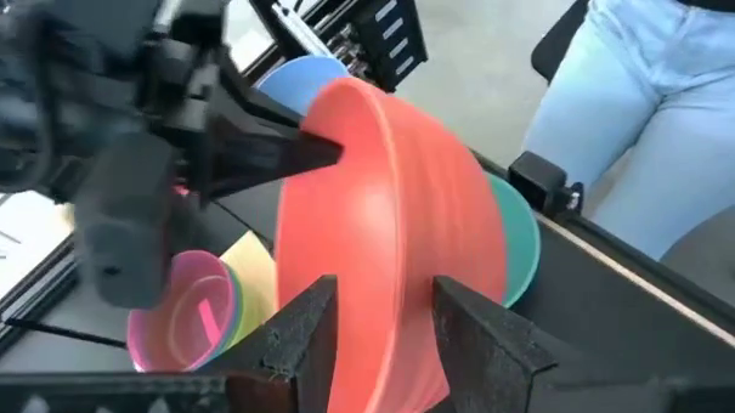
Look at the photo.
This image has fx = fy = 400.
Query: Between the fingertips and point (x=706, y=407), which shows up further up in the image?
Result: In the image, the fingertips appear further up.
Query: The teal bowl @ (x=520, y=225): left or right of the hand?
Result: The teal bowl @ (x=520, y=225) lies to the gripper's right.
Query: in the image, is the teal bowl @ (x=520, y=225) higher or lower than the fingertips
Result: In the image, the teal bowl @ (x=520, y=225) appears higher than the fingertips.
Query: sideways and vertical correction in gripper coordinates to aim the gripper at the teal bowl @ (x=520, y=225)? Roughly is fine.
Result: The in-plane displacement from the gripper axis to the teal bowl @ (x=520, y=225) amounts to 14 cm to the right and 6 cm down.
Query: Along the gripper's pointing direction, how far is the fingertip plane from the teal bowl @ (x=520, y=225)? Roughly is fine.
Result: Depth-wise, along the approach, the teal bowl @ (x=520, y=225) lies in front of the fingers by 23 cm.
